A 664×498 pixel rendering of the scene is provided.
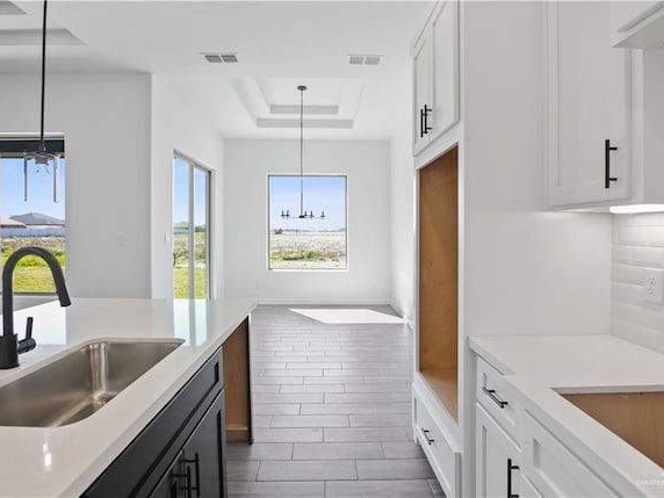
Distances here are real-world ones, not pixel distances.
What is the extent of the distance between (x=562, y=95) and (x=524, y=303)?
0.79 meters

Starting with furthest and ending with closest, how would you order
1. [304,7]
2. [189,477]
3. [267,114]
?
[267,114] → [304,7] → [189,477]

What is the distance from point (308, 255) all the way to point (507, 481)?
6703 millimetres

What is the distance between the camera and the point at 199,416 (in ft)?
5.07

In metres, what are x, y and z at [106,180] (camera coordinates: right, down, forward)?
(-2.10, -0.64, 4.28)

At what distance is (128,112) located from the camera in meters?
4.29

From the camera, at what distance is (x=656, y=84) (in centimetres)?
126

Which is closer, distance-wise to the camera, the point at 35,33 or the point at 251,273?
the point at 35,33

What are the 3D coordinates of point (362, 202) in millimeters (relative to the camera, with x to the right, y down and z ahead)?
(526, -793, 7861)

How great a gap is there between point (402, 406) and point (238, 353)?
4.29 feet

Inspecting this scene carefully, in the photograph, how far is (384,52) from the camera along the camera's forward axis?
376 centimetres

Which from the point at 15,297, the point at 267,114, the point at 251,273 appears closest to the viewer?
the point at 15,297

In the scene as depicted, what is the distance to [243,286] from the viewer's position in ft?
25.9

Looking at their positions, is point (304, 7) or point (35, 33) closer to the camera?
point (304, 7)

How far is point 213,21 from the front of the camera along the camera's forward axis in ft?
10.5

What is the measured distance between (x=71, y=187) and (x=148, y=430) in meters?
3.91

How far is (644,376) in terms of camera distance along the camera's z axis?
135 cm

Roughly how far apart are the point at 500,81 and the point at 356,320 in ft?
16.0

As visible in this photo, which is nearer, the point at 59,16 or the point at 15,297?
the point at 59,16

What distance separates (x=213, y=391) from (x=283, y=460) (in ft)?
3.44

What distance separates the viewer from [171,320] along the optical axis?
201 cm

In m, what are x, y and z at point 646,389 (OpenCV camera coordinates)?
(0.88, 0.39, 1.29)

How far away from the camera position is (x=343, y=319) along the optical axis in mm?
6469
